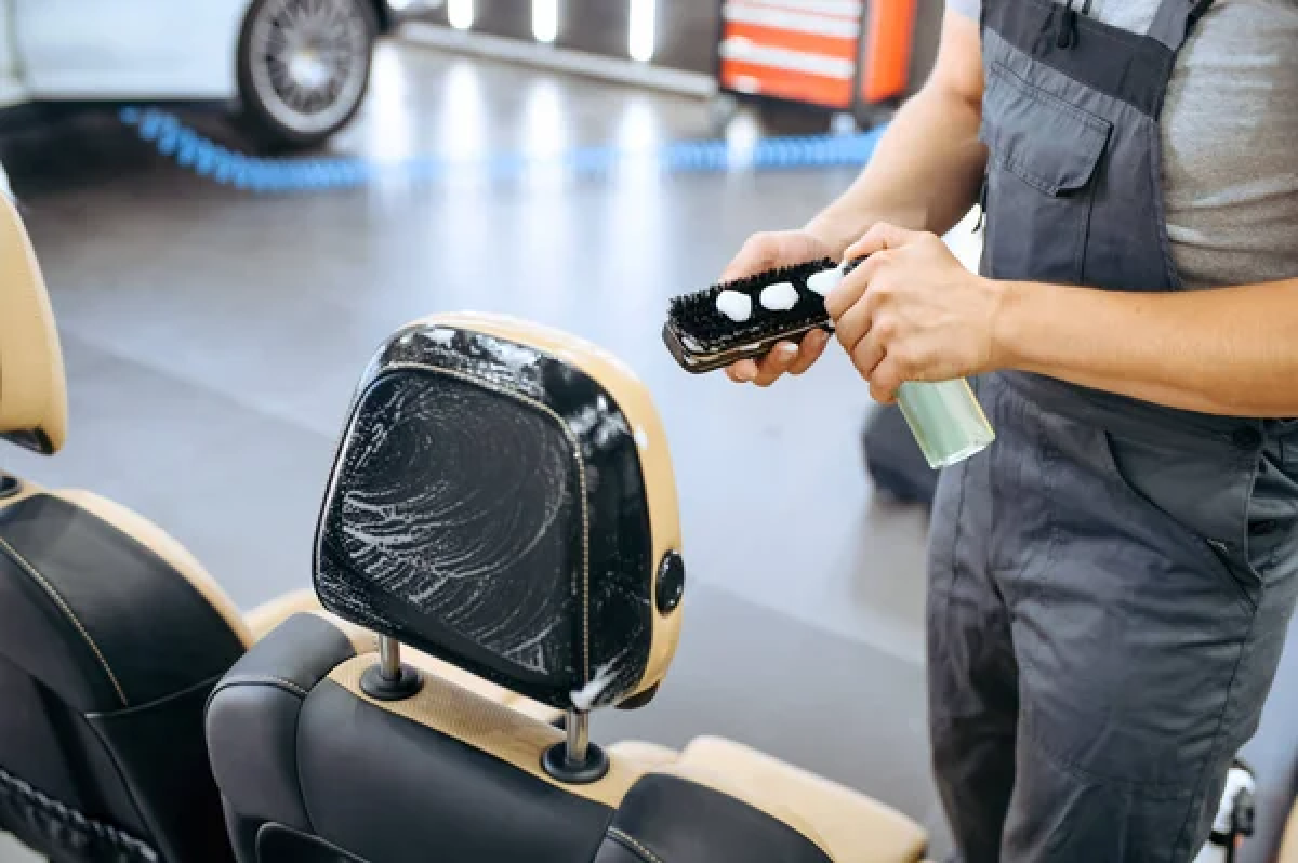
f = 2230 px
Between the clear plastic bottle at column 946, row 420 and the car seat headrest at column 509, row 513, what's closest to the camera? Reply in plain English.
Between the car seat headrest at column 509, row 513 and the clear plastic bottle at column 946, row 420, the nearer to the camera turns out to be the car seat headrest.

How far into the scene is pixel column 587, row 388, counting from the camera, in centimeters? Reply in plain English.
Along the camera's viewing axis, pixel column 587, row 388 is 148.4 centimeters out.

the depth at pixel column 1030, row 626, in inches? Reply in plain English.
From where the picture was taken, pixel column 1030, row 626 is about 73.7 inches away.

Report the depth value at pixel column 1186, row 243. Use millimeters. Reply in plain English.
The camera is separated from pixel column 1186, row 243 by 1710 millimeters.

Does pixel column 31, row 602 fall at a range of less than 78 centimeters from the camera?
No.

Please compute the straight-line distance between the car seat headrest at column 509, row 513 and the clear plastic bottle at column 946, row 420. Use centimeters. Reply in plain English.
The 3D distance between the car seat headrest at column 509, row 513 and the clear plastic bottle at column 946, row 420 comes to 42.2 centimeters.

